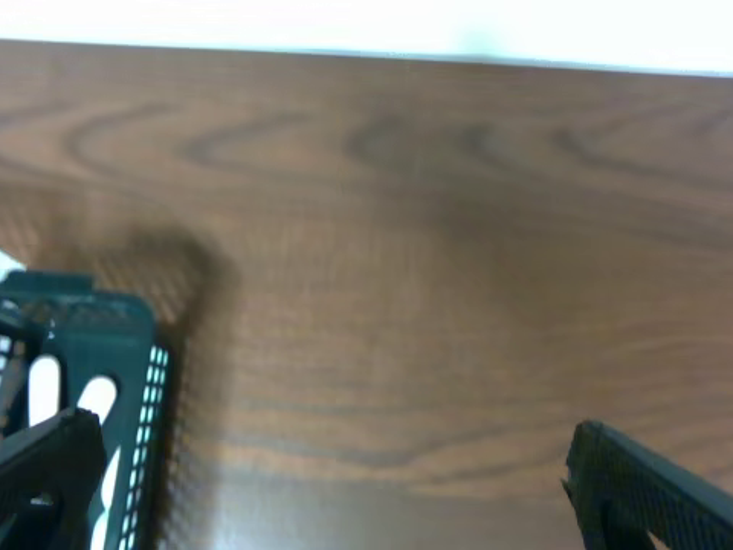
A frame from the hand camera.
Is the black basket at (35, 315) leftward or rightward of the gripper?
The black basket? left.
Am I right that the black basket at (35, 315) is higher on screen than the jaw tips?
Yes.
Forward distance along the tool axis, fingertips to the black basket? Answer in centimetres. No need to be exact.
Looks like 21 cm.
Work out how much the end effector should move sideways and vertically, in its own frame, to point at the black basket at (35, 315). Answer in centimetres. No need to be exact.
You'd move 20 cm to the left and 9 cm down.
